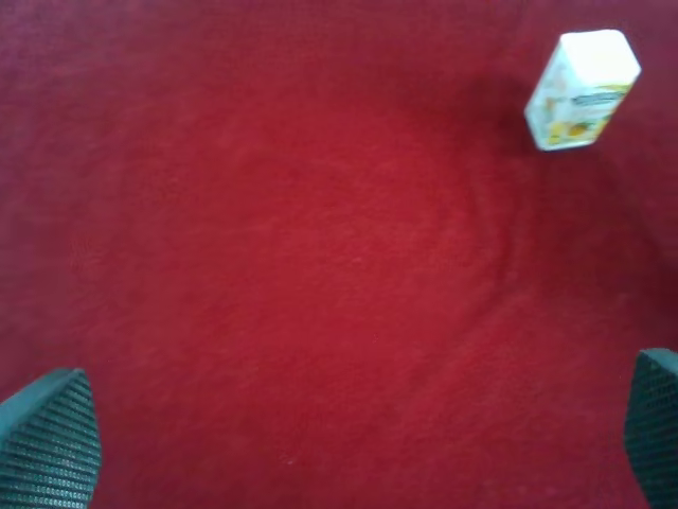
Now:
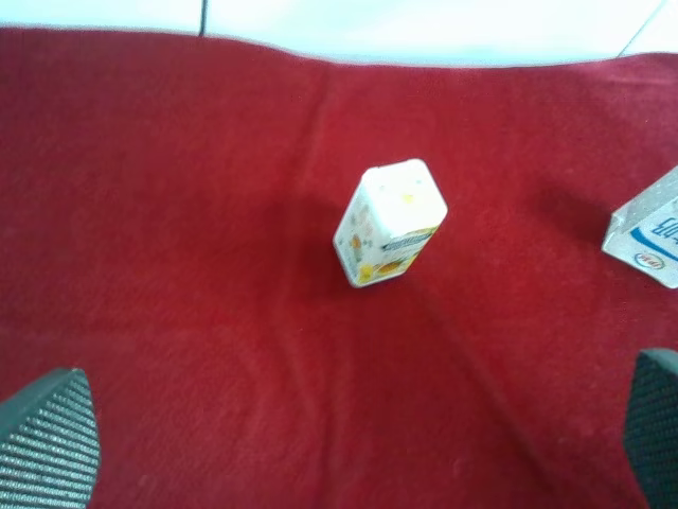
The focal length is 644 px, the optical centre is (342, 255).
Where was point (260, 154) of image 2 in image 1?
[468, 41]
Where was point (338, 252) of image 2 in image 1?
[529, 121]
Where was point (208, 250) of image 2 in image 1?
[418, 110]
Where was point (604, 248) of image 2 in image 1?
out of view
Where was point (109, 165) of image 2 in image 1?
[347, 42]
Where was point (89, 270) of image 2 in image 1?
[328, 115]
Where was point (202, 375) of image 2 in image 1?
[407, 198]
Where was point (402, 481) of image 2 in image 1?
[568, 301]
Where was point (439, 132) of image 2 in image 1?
[636, 33]
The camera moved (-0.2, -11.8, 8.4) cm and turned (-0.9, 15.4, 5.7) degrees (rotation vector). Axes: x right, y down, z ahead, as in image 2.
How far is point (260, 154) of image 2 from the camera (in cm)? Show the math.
Match in image 1: (468, 41)
Lens distortion: small
Without the rotation = (468, 41) rotated by (0.9, -15.4, -5.7) degrees = (272, 29)
Parallax in y = 29 - 154 = -125 px
Pixels from centre = 29 - 255 = -226 px
Depth = (focal length · move down - pixels from centre · move ahead) / parallax = (644 · (-11.8) - (-226) · 8.4) / (-125) = (-7599.2 - (-1898.4)) / (-125) = -5700.8 / (-125) = 45.6 cm
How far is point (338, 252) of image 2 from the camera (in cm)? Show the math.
Match in image 1: (529, 121)
Lens distortion: small
Without the rotation = (529, 121) rotated by (0.9, -15.4, -5.7) degrees = (337, 107)
Parallax in y = 107 - 252 = -145 px
Pixels from centre = 107 - 255 = -148 px
Depth = (focal length · move down - pixels from centre · move ahead) / parallax = (644 · (-11.8) - (-148) · 8.4) / (-145) = (-7599.2 - (-1243.2)) / (-145) = -6356 / (-145) = 43.8 cm
